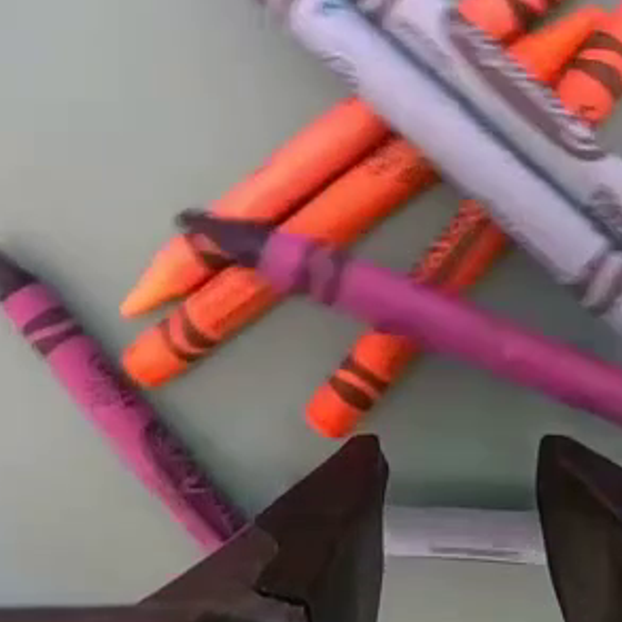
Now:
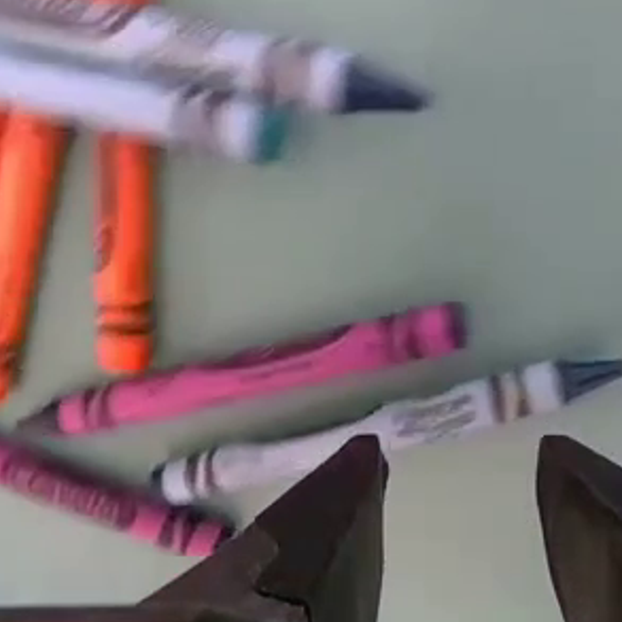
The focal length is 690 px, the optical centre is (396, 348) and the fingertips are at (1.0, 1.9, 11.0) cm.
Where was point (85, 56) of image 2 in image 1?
[536, 156]
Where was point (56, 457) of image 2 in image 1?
[194, 457]
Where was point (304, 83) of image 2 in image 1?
out of view
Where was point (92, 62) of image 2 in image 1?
[538, 165]
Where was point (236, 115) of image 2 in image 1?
out of view
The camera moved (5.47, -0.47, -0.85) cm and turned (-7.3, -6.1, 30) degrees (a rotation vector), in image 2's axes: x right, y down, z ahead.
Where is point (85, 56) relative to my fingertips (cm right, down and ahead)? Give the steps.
Match in image 1: (536, 156)
Lens distortion: small
Corrected for the turn = (536, 156) rotated by (7.3, 6.1, -30) degrees = (472, -12)
Disparity in x = 472 − 85 = 387 px
Pixels from centre = 472 − 396 = 76 px
Depth = (focal length × move right − pixels from centre × move ahead) ÷ disparity = (690 × 5.47 − 76 × (-0.85)) ÷ 387 = (3774.3 − (-64.6)) ÷ 387 = 3838.9 ÷ 387 = 9.9 cm
Right of the camera = (x − centre x) × depth ÷ focal length = (85 − 396) × 9.9 ÷ 690 = -4.5 cm
Down from the camera = (y − centre y) × depth ÷ focal length = (56 − 348) × 9.9 ÷ 690 = -4.2 cm
From the fingertips = (right, down, depth) − fingertips = (-4.5, -4.2, 9.9) − (1.0, 1.9, 11.0) = (-5.5, -6.1, -1.1) cm
Would the fingertips close on that exact spot? no
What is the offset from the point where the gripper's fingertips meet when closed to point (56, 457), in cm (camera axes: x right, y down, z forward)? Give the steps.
Match in image 1: (194, 457)
Lens distortion: small
Corrected for the turn = (194, 457) rotated by (7.3, 6.1, -30) degrees = (327, 435)
Disparity in x = 327 − 56 = 271 px
Pixels from centre = 327 − 396 = -69 px
Depth = (focal length × move right − pixels from centre × move ahead) ÷ disparity = (690 × 5.47 − (-69) × (-0.85)) ÷ 271 = (3774.3 − 58.65) ÷ 271 = 3715.65 ÷ 271 = 13.7 cm
Right of the camera = (x − centre x) × depth ÷ focal length = (56 − 396) × 13.7 ÷ 690 = -6.8 cm
Down from the camera = (y − centre y) × depth ÷ focal length = (457 − 348) × 13.7 ÷ 690 = 2.2 cm
From the fingertips = (right, down, depth) − fingertips = (-6.8, 2.2, 13.7) − (1.0, 1.9, 11.0) = (-7.8, 0.3, 2.7) cm
Would the fingertips close on that exact spot? no
